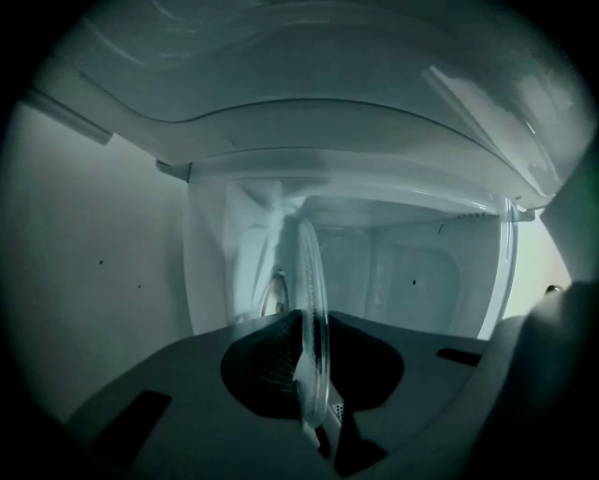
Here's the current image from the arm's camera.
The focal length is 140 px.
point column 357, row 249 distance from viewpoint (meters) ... 0.265
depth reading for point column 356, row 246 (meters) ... 0.265
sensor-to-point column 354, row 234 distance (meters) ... 0.264
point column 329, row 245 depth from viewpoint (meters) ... 0.266
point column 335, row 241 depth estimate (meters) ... 0.266
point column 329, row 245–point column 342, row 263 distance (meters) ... 0.044
